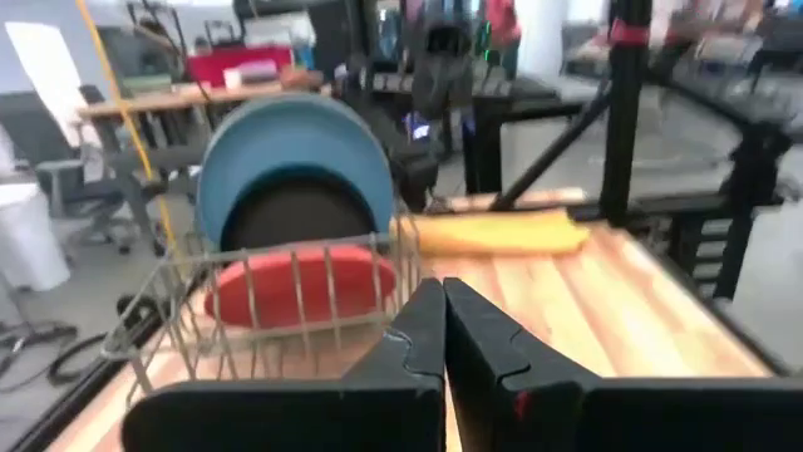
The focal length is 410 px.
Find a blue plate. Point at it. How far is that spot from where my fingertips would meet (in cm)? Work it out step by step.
Where the fingertips would meet: pixel (442, 301), depth ≈ 11.0 cm
Blue plate: pixel (291, 132), depth ≈ 49.6 cm
Forward = object depth - fingertip depth = 49.6 - 11.0 = 38.6 cm
Right of the fingertips ≈ -14.8 cm
Down from the fingertips ≈ -13.8 cm
Total distance = sqrt(forward^2 + right^2 + down^2) = sqrt(38.6^2 + (-14.8)^2 + (-13.8)^2) = 43.6 cm
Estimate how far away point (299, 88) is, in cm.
234.2
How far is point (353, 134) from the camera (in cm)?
51.8
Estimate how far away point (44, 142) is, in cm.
265.2
